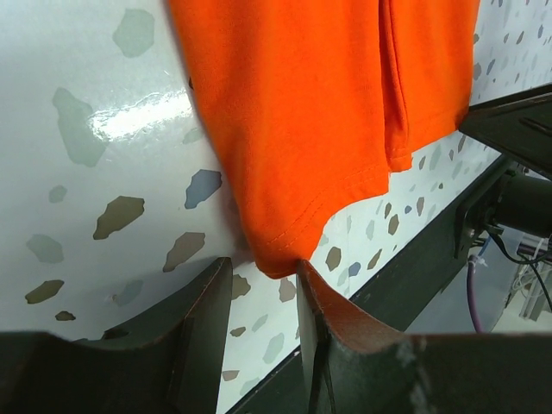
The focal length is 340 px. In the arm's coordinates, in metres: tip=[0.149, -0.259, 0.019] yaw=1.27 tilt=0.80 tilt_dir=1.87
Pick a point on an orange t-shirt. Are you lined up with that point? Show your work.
Orange t-shirt: at (319, 95)
Going straight down, the gripper lands at: (263, 265)
Gap right in the image ≈ 0.036 m
Gap up in the image ≈ 0.069 m
Image right, in the arm's axes = (cos(yaw), sin(yaw)) = (cos(1.27), sin(1.27)) = (0.296, 0.955)
Image up, in the arm's axes = (-sin(yaw), cos(yaw)) = (-0.955, 0.296)
Move = gap right × image right + gap up × image up = 0.036 × (0.296, 0.955) + 0.069 × (-0.955, 0.296) = (-0.055, 0.055) m
New position = tip + move = (0.149, -0.259) + (-0.055, 0.055) = (0.094, -0.204) m
Distance to move = √((-0.055)² + 0.055²) = 0.078 m
Lined up (within 0.02 m)? 0.078 ≥ 0.02, so no
